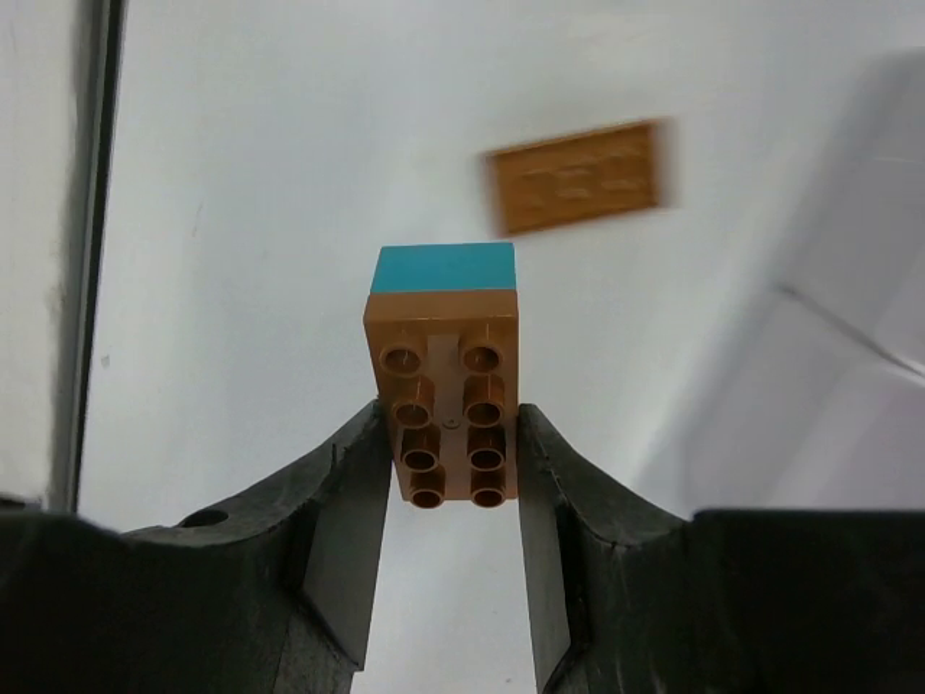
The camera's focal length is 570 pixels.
**Question:** What is the maximum extent of the orange-brown brick at x=441, y=412? Tell me briefly.
**Answer:** At its longest, the orange-brown brick at x=441, y=412 measures roughly 6.5 centimetres.

**Question:** How much distance lies between the teal brick at x=445, y=266 and the orange-brown brick at x=441, y=412, point to point? Tell me briefly.
**Answer:** The teal brick at x=445, y=266 and the orange-brown brick at x=441, y=412 are 3.3 centimetres apart.

**Question:** is the orange-brown brick at x=441, y=412 thinner than 2 centimetres across
**Answer:** no

**Question:** distance camera the teal brick at x=445, y=266
Tell me briefly.
**Answer:** The distance from the camera to the teal brick at x=445, y=266 is 12.7 centimetres.

